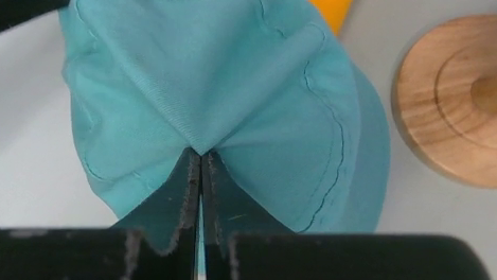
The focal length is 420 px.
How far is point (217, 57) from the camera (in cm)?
16.2
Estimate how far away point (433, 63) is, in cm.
36.7
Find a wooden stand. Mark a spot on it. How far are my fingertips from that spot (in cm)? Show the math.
Where the fingertips would meet: pixel (201, 153), depth ≈ 14.9 cm
Wooden stand: pixel (471, 105), depth ≈ 34.8 cm
Forward = object depth − fingertip depth = 34.8 − 14.9 = 19.9 cm
Right of the fingertips ≈ 22.7 cm
Down from the fingertips ≈ -1.8 cm
Straight-line distance = √(forward² + right² + down²) = √(19.9² + 22.7² + (-1.8)²) = 30.2 cm
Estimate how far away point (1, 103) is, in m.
0.463
